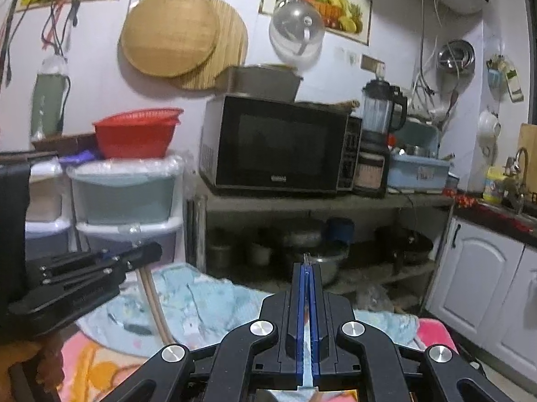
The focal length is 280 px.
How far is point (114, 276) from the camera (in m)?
0.154
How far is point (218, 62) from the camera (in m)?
0.947
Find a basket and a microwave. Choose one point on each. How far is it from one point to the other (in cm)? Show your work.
Basket: pixel (141, 133), depth ≈ 65.1 cm
Microwave: pixel (258, 145), depth ≈ 76.7 cm
Gap across the image ≈ 31.2 cm
Depth gap = 76.7 - 65.1 = 11.6 cm
Distance = sqrt(gap across the image^2 + depth gap^2) = sqrt(31.2^2 + 11.6^2) = 33.3 cm
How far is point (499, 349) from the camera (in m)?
0.996
